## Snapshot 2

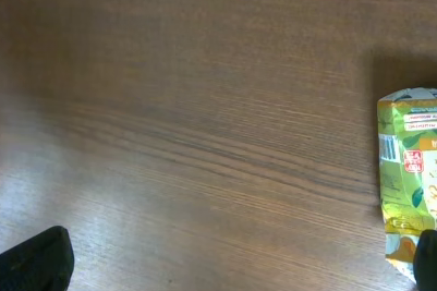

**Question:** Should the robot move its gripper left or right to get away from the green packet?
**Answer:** left

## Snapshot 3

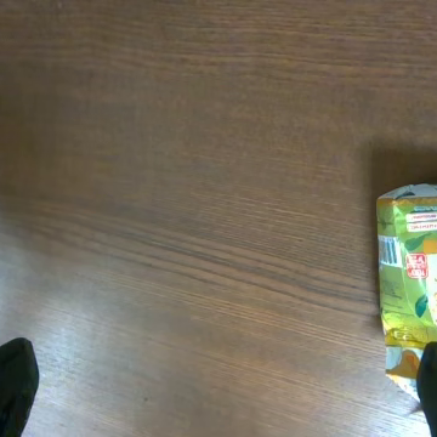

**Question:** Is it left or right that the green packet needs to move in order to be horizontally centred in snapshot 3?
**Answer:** left

